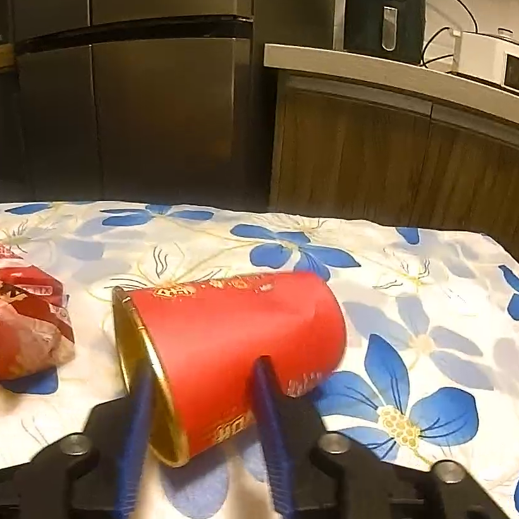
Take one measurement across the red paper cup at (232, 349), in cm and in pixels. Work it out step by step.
Real size ~ 5.8 cm
Endpoints: (225, 277), (241, 430)
Apparent size = sqrt((241 - 225)**2 + (430 - 277)**2) = 154 px
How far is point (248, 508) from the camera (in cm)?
12.6
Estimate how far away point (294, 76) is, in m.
0.69
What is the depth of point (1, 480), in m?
0.07
